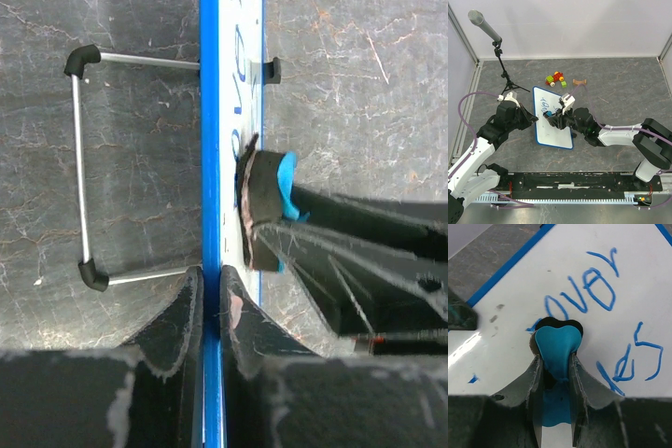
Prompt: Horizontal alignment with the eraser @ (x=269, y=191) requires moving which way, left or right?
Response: right

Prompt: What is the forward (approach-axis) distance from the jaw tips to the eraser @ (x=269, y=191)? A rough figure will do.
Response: 5 cm

